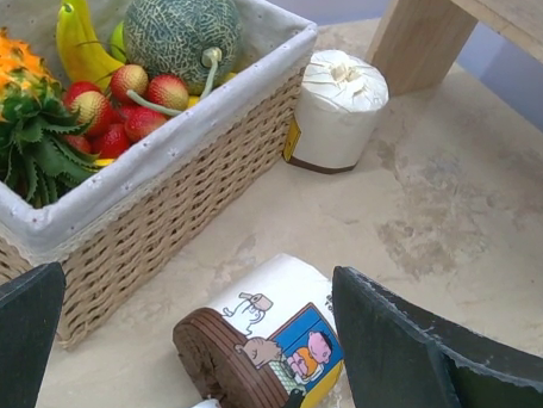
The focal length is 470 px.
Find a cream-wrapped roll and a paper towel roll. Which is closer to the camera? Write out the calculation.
Cream-wrapped roll: pixel (345, 92), depth ≈ 51.3 cm
Paper towel roll: pixel (260, 351), depth ≈ 32.0 cm
Compare the depths: 32.0 < 51.3
Closer to the camera: paper towel roll
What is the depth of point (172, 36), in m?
0.420
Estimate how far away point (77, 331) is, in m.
0.398
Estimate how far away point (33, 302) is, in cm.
12.4
